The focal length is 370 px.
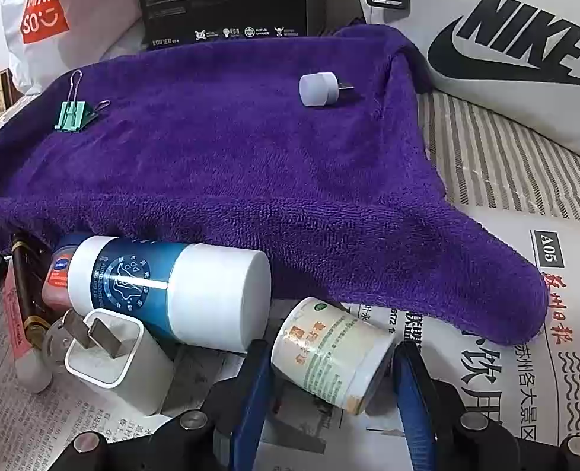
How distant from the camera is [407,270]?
0.394 ft

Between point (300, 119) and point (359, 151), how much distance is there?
0.052 m

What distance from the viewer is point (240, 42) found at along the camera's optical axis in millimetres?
273

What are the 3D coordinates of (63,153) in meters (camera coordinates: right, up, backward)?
(-0.180, 0.066, -0.243)

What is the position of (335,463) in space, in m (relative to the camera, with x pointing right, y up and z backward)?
(0.013, -0.070, -0.096)

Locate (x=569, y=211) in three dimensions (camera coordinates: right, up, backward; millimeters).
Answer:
(156, 16, -162)

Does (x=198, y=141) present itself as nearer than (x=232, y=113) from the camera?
Yes

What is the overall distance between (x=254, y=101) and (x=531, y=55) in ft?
0.647

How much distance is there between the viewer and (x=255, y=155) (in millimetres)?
204

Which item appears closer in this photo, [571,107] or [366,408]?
[366,408]

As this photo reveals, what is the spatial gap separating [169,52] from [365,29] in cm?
17.0

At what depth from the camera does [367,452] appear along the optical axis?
0.097m

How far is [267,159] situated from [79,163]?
5.62 inches

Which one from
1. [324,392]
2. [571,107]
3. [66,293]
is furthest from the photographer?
[571,107]

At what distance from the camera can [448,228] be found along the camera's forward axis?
0.109 metres

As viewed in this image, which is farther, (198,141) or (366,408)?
(198,141)

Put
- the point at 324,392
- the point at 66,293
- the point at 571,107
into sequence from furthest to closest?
the point at 571,107 > the point at 66,293 > the point at 324,392

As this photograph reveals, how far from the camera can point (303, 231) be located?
0.402 ft

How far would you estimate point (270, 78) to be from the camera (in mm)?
273

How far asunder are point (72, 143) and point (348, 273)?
0.824 feet

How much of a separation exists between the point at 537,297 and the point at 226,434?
11.0cm

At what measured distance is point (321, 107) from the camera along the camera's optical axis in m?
0.237

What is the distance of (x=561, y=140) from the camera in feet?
0.656
